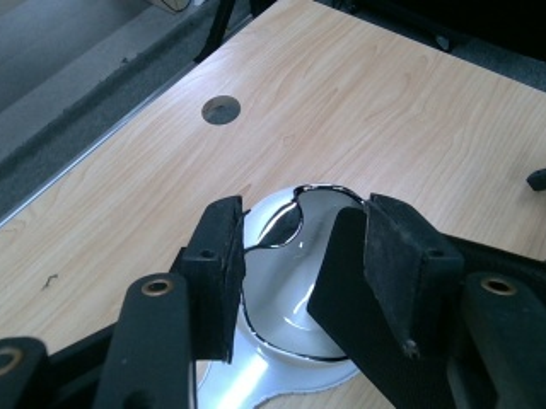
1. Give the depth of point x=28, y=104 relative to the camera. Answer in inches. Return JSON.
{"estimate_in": 52.0}
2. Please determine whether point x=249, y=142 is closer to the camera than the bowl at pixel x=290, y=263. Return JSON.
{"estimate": false}
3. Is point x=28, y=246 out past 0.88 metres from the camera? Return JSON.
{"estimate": false}
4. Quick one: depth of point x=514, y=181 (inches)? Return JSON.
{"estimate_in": 15.3}
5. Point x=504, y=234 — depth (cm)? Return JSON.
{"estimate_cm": 36.1}
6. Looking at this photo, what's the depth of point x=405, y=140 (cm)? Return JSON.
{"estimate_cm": 42.2}
